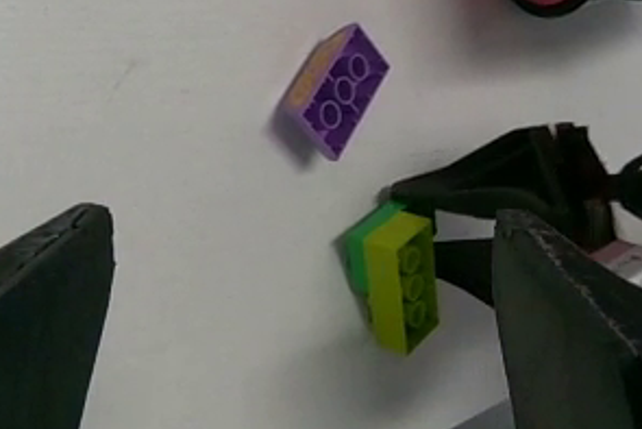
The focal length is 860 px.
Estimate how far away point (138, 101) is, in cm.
35.2
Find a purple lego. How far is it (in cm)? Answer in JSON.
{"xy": [338, 79], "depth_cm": 40.7}
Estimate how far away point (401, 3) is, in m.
0.48
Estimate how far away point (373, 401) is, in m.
0.44
